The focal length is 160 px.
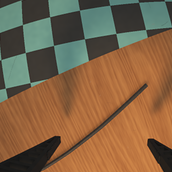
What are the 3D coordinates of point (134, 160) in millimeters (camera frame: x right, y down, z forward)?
(59, 94, 177)

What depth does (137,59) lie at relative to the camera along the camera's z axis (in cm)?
16.9

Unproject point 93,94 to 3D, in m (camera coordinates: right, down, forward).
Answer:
(0.008, 0.009, 0.175)

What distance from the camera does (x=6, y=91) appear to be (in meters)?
0.182

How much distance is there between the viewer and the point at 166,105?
0.558 ft

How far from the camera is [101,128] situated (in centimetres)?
17.2

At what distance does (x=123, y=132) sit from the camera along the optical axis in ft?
0.575

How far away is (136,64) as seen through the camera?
0.557ft

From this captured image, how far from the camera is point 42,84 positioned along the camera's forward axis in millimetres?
178

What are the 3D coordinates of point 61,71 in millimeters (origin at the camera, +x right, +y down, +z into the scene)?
(-28, -16, 176)

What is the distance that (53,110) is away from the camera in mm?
179

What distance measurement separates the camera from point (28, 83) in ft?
0.587
